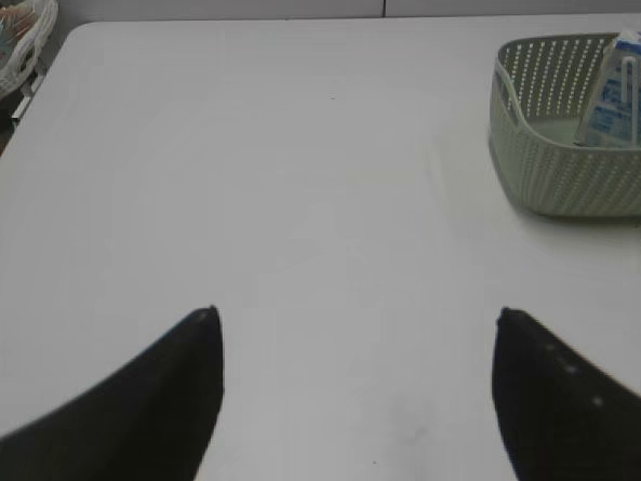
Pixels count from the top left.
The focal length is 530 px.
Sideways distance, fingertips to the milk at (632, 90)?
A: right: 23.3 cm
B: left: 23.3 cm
A
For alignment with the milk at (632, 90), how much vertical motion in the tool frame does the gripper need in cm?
Up: 0.7 cm
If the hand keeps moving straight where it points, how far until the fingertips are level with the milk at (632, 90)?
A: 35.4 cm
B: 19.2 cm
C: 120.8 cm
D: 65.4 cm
A
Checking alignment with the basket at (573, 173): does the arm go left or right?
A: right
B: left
A
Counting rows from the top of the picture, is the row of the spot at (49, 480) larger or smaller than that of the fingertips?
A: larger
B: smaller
A
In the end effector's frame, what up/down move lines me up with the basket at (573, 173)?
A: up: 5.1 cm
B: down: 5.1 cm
B
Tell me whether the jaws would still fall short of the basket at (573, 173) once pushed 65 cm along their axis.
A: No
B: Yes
A
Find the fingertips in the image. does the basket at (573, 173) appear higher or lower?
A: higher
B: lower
A
